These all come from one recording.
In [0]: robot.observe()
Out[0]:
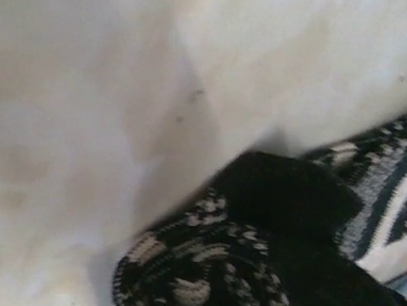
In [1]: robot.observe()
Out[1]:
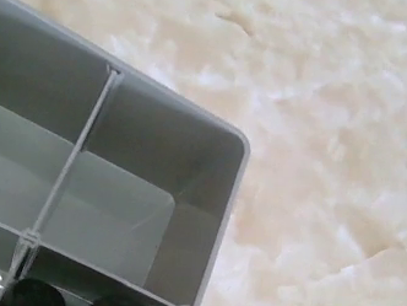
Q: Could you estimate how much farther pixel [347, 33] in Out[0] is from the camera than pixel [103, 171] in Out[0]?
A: Pixel [347, 33] in Out[0] is farther by 2.3 cm.
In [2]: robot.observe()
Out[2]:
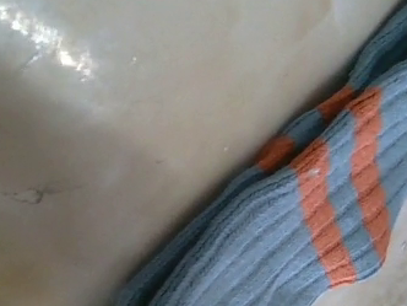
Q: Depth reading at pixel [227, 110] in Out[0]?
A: Pixel [227, 110] in Out[0] sits about 11.3 cm away.
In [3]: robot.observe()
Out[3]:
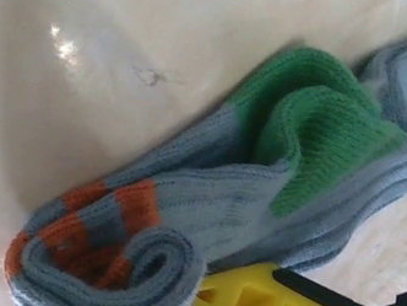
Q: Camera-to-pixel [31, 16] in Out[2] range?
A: Looks like 6.6 cm.
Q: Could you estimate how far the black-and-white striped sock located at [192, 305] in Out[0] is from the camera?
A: I'd estimate 11.0 cm.
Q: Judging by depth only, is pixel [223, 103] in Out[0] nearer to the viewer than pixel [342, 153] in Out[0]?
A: yes
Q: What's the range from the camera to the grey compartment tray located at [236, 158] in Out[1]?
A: 20.4 cm, roughly.
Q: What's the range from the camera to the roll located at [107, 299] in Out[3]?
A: It's 8.9 cm away.
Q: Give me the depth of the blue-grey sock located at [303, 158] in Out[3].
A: About 12.6 cm from the camera.
